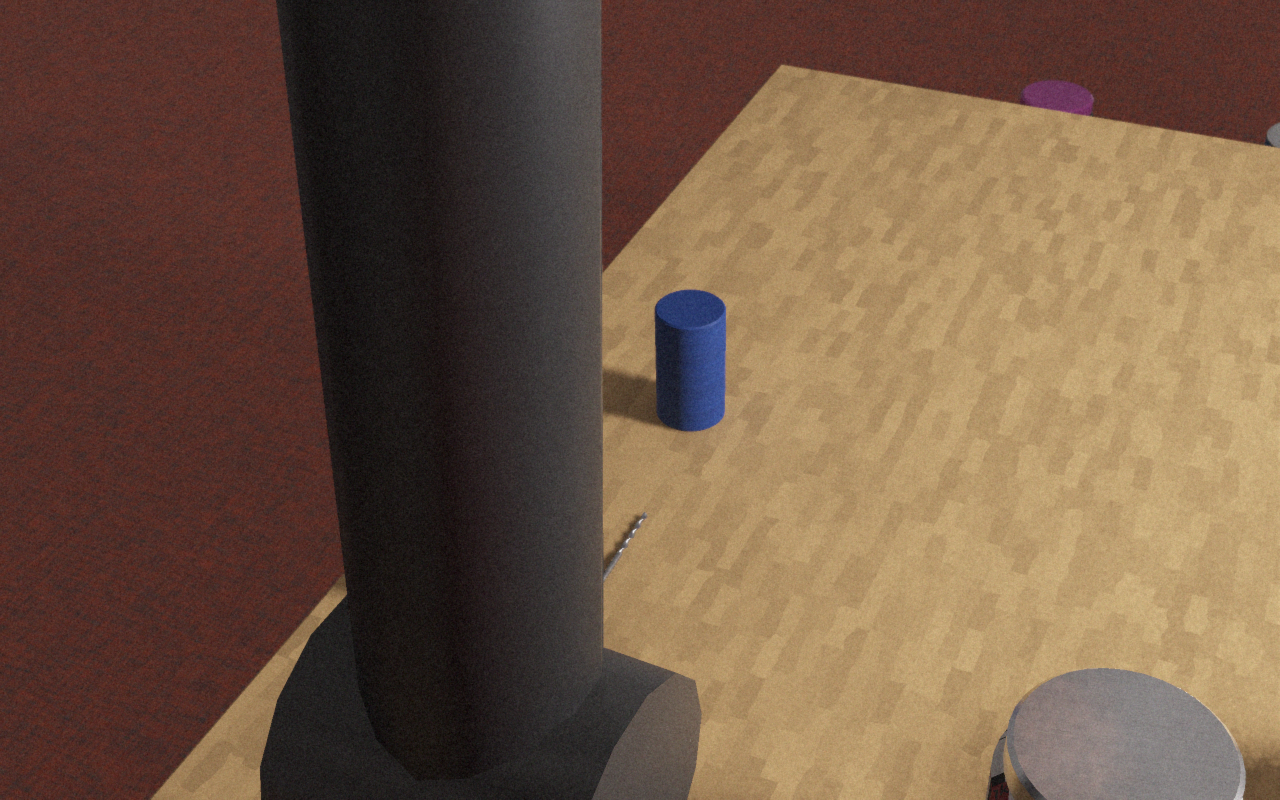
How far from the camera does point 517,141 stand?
36.9 centimetres

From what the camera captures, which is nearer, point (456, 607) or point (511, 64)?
point (511, 64)

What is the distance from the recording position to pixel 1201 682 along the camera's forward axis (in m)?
0.681

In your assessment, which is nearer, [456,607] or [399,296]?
[399,296]

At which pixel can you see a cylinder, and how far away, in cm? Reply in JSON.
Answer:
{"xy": [690, 359], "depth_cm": 80.0}

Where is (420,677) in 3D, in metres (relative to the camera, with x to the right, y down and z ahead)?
(-0.064, 0.081, 0.458)

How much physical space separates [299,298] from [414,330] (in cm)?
230.9

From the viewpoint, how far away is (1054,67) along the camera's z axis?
3276 millimetres

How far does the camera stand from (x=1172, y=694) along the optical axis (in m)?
0.543

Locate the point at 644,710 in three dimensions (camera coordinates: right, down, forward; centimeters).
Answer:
(0.1, 9.6, 48.8)

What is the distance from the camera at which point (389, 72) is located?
355 millimetres

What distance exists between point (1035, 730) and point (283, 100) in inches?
115.42

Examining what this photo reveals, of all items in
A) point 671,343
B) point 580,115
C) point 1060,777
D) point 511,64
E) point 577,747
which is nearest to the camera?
point 511,64

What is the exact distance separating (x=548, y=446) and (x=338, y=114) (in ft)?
0.350

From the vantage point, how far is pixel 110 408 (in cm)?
240.4

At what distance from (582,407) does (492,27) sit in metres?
0.116

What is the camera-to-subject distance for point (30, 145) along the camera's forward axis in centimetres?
310.2

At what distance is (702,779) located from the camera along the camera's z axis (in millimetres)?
645
